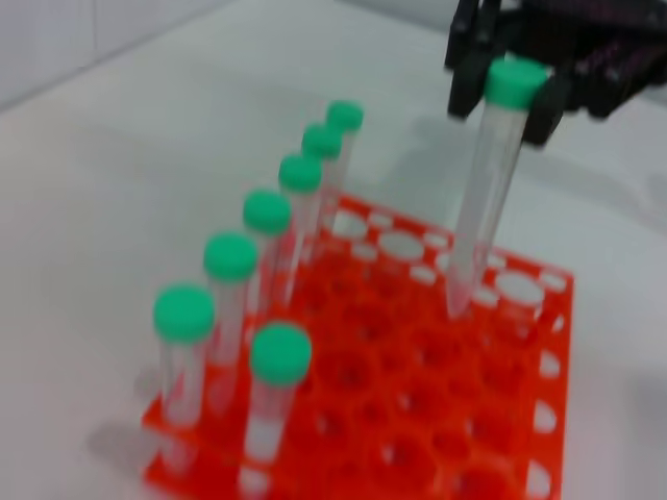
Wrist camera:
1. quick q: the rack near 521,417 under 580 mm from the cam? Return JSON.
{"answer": true}
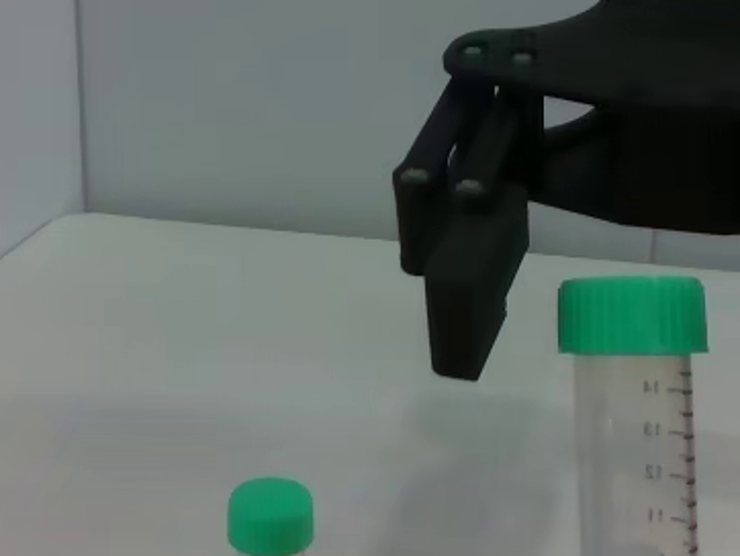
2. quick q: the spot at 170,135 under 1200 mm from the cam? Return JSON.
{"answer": true}
